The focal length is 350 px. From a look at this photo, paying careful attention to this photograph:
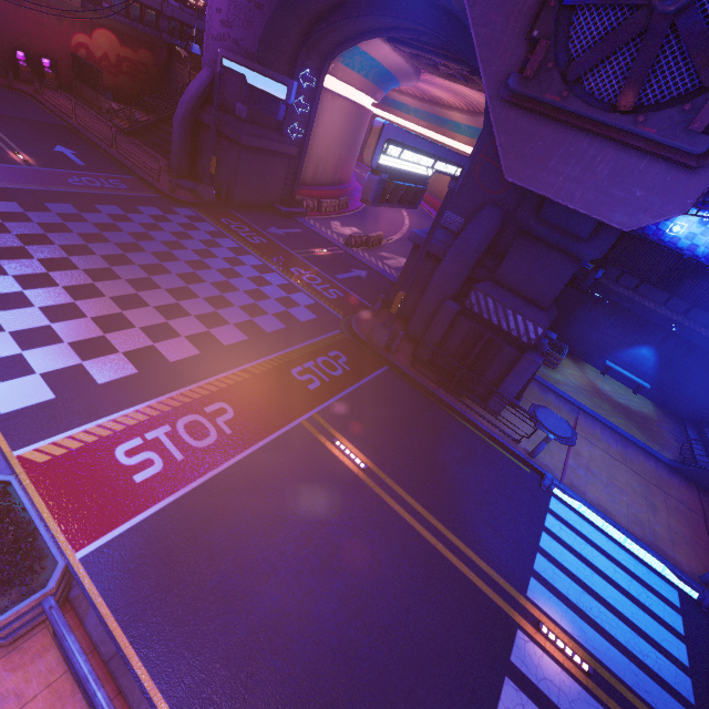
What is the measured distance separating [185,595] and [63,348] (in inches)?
281

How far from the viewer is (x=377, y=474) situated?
958 cm

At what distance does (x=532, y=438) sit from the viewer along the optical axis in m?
13.2

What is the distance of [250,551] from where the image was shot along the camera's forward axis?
276 inches

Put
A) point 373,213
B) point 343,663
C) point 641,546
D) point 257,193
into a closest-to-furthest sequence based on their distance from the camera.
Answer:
point 343,663
point 641,546
point 257,193
point 373,213

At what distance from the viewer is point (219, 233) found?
60.6 ft

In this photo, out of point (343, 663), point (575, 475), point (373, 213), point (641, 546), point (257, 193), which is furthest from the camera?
point (373, 213)

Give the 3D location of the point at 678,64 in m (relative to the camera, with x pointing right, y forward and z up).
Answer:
(6.11, 6.68, 5.46)

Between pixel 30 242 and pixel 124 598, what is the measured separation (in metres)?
12.7

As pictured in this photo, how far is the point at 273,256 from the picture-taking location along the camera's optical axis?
18.5 metres

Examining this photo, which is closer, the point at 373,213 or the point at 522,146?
the point at 522,146

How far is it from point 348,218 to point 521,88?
23.2 metres

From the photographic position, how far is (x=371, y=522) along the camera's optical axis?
8398 mm

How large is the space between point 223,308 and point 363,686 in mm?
11456

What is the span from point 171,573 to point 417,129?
63.0 m

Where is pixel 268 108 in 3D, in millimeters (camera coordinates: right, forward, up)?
(-4000, 16516, 11484)

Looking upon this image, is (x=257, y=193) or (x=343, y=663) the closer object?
(x=343, y=663)

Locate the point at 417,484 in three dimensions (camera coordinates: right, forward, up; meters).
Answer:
(1.73, 9.78, -3.59)

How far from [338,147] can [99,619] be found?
103 feet

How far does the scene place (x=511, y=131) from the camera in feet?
29.2

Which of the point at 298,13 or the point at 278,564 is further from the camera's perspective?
the point at 298,13

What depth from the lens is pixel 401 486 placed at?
954 centimetres

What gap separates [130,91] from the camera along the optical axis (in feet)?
112
